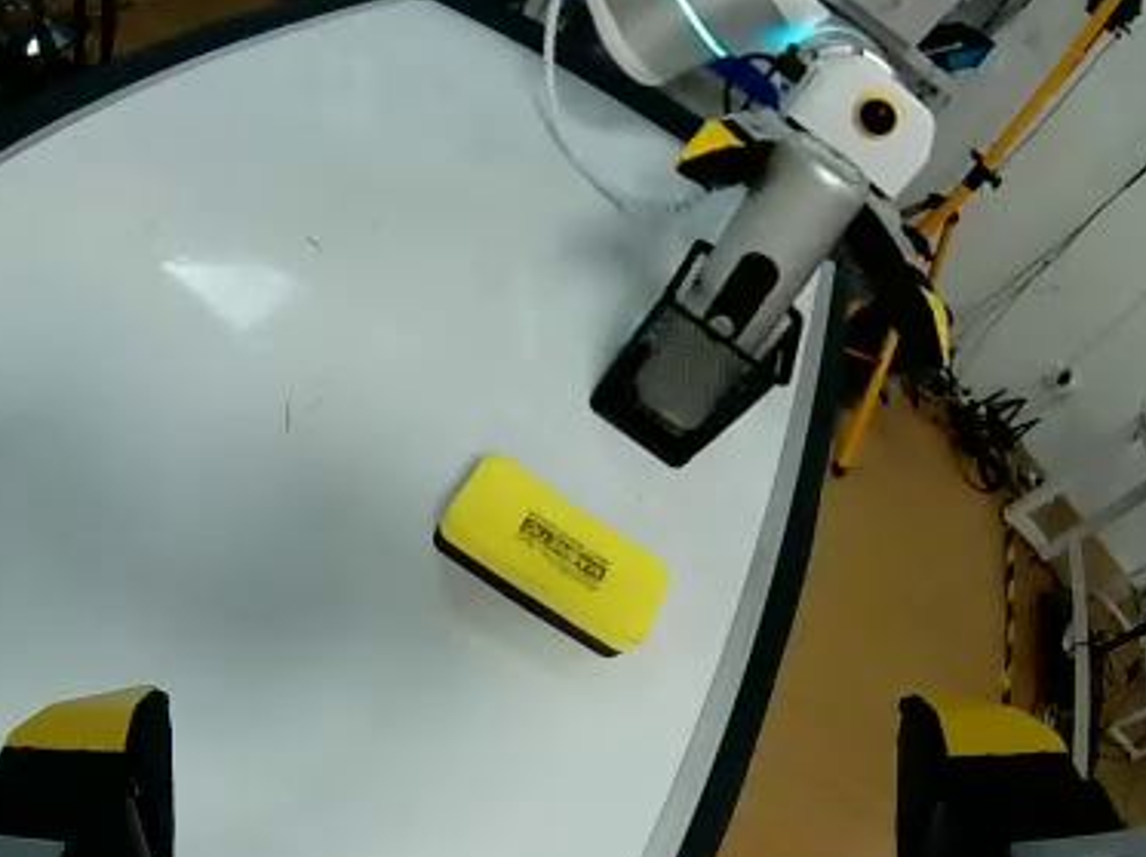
Input: Quick one: depth of the yellow eraser (m)? Leave out the unit.
Output: 0.293
